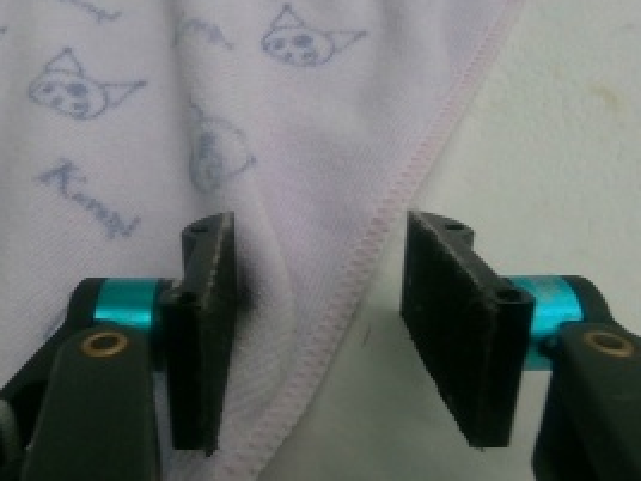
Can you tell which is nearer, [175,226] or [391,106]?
[175,226]

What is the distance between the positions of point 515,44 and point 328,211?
3.60 inches

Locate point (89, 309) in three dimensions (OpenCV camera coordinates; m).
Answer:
(-0.034, 0.010, 0.074)

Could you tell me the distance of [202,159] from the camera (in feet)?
0.38

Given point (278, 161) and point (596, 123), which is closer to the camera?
point (278, 161)

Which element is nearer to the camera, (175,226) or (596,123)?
(175,226)

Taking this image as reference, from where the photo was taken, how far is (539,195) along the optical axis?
0.13 meters

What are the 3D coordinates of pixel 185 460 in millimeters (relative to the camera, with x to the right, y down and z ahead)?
(-22, 36, 83)

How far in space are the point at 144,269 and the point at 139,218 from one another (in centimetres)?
1.4

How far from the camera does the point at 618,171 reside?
0.14 metres

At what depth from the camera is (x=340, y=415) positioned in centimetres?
9.5

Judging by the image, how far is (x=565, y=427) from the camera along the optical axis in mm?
69

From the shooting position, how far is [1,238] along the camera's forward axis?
0.10 metres

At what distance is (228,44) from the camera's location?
142mm

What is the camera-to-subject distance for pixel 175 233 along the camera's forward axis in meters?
0.11

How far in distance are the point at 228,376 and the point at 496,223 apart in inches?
2.85

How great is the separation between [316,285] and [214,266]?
0.03 meters

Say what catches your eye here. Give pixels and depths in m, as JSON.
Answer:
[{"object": "hem", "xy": [359, 274], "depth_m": 0.098}]
